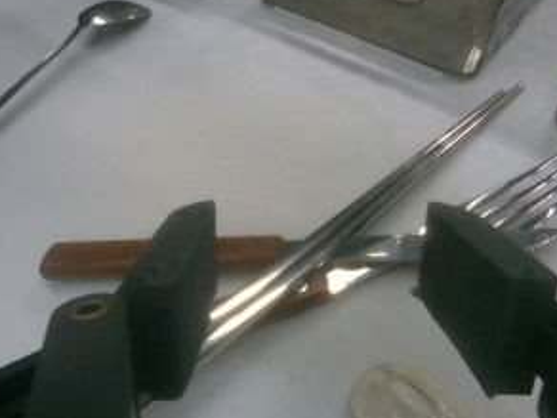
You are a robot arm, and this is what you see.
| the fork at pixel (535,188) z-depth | 17.3 centimetres |
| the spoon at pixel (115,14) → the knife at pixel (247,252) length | 20.2 centimetres |
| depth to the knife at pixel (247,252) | 16.3 centimetres |
